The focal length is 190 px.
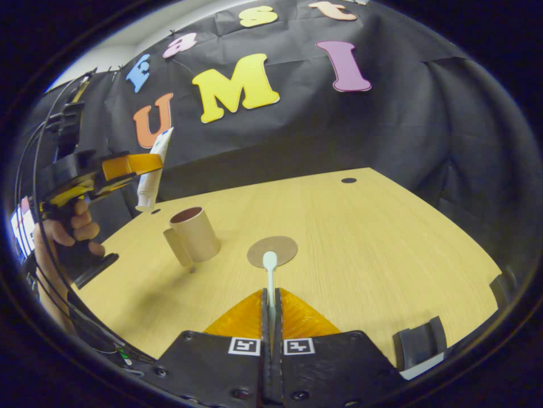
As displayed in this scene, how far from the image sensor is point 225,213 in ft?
1.777

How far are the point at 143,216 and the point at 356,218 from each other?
3.157ft

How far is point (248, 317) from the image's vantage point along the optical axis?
97mm

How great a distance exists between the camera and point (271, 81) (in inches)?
22.27

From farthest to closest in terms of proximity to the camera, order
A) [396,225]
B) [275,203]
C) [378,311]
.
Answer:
1. [275,203]
2. [396,225]
3. [378,311]

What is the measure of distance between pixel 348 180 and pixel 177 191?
0.819 meters

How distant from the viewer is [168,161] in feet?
2.657

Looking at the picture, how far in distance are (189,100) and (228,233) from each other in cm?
75.1

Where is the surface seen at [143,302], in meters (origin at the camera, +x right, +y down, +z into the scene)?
(-0.227, 0.193, 0.211)

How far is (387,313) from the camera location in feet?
0.444

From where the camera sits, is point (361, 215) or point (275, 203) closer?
point (361, 215)

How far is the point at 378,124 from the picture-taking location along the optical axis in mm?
549

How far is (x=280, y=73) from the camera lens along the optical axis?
0.543 meters

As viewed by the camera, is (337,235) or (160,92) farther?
(160,92)

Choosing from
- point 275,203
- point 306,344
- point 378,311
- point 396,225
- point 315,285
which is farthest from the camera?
point 275,203

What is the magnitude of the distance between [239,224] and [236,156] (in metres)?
0.415

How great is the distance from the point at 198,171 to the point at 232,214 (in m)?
0.417

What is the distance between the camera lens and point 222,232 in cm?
42.0

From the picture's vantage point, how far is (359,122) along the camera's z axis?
56.8 cm

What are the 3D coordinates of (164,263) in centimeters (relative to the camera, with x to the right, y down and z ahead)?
(-23.7, 14.5, 33.1)

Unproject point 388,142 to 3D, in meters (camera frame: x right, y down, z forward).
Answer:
(0.459, -0.280, 0.568)

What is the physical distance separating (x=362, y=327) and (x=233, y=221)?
40.3 centimetres

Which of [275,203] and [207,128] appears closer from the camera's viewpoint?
[275,203]
